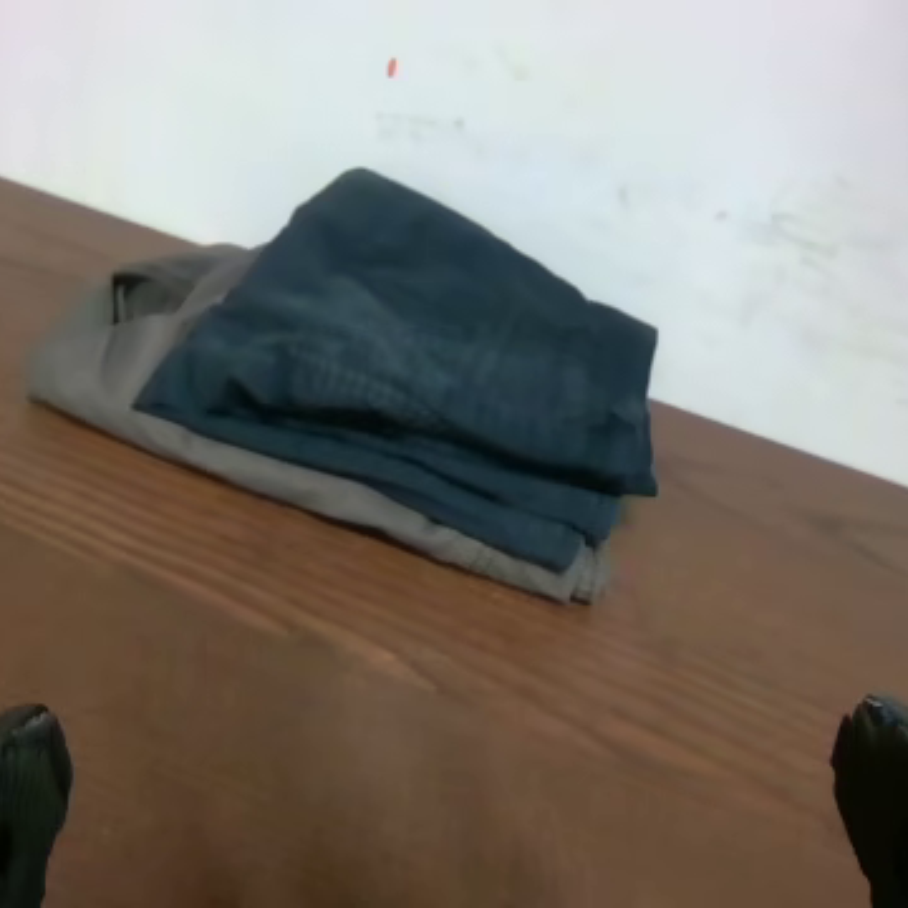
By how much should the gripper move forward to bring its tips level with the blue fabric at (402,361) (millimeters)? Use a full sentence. In the gripper's forward direction, the gap from the tips to the blue fabric at (402,361) measures 302 mm.
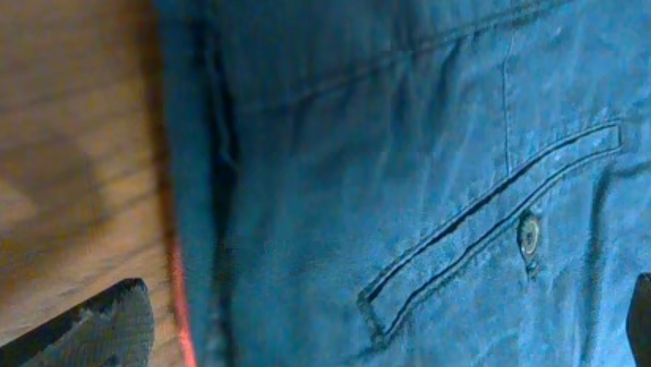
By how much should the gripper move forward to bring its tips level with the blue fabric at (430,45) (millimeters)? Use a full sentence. In the gripper's forward direction, the gap from the tips to the blue fabric at (430,45) measures 61 mm.
